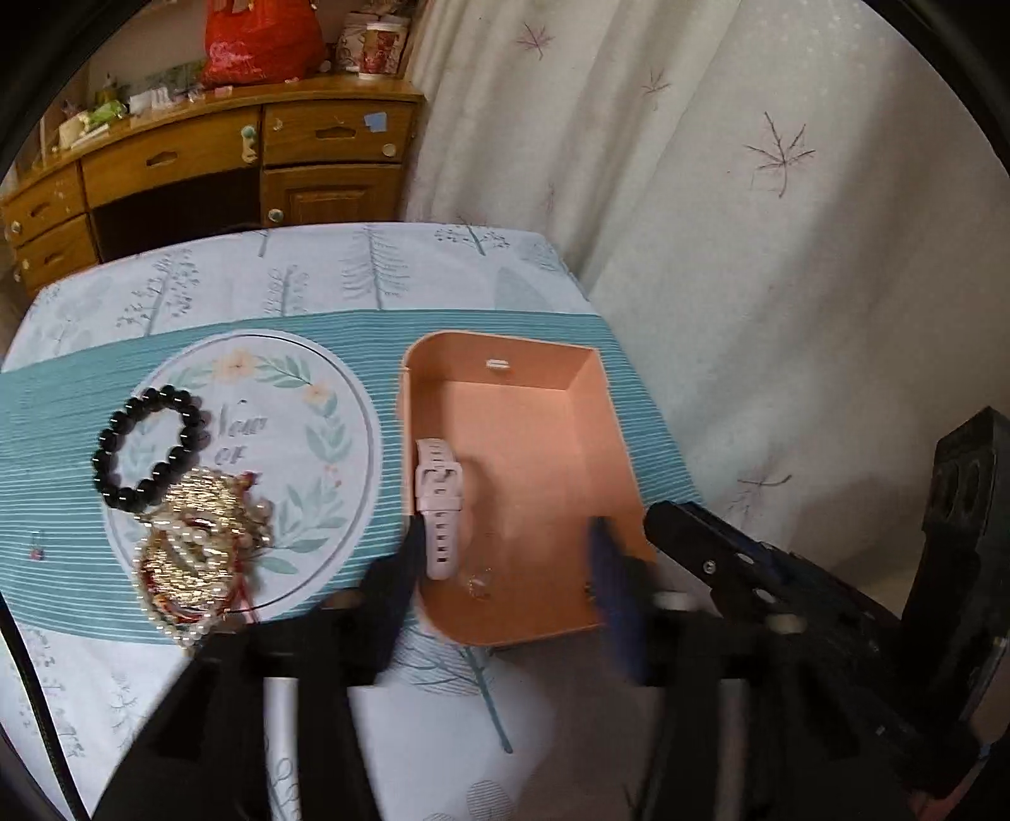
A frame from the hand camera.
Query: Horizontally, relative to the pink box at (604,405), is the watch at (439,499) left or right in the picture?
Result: left
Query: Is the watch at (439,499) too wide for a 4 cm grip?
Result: no
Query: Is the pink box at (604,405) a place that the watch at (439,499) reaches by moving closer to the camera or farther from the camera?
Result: farther
